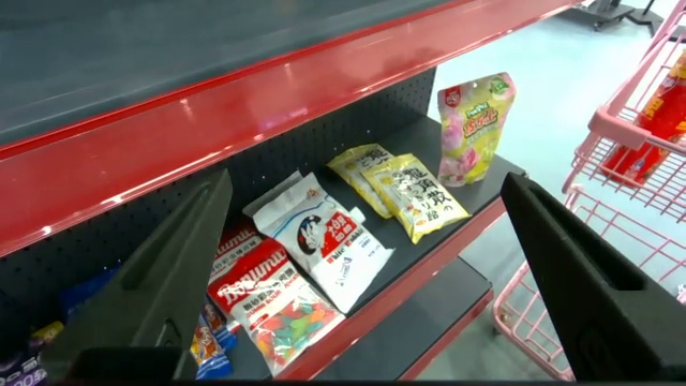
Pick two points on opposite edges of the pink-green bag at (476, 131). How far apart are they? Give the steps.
Real size ≈ 19.6 cm
Edges: (476, 79), (476, 181)
Size in pixels = 181 - 79 = 102 px
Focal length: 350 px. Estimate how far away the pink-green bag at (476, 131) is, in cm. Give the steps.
Depth = focal length · real size / size in pixels = 350 · 19.6 / 102 = 67.3 cm
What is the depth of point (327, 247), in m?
0.557
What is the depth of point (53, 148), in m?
0.156
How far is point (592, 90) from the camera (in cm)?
198.6
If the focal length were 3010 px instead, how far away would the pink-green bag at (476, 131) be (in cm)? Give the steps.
Depth = focal length · real size / size in pixels = 3010 · 19.6 / 102 = 578.4 cm
